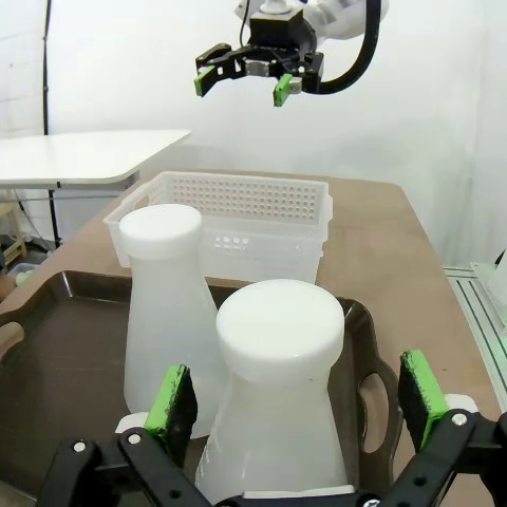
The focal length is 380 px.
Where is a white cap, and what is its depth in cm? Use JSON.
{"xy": [161, 231], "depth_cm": 20.7}
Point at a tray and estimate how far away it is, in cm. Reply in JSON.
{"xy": [55, 386], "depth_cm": 30.8}
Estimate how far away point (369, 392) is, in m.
0.330
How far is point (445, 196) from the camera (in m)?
1.511
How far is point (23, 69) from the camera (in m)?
1.582
